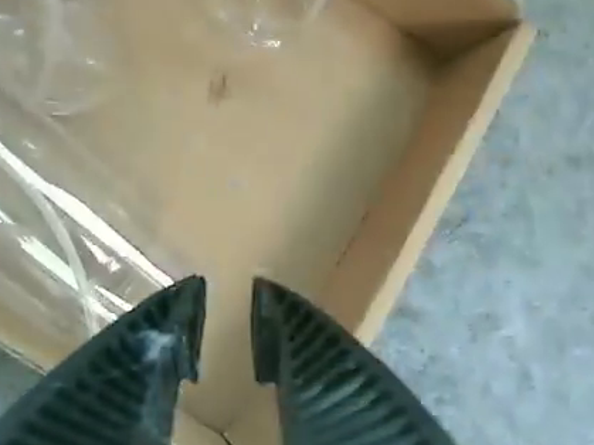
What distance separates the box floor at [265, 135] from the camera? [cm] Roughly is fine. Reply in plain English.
21 cm or so.

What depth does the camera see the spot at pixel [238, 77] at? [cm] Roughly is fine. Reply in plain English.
I'd say 21 cm.

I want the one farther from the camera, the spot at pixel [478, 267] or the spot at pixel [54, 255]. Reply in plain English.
The spot at pixel [478, 267].

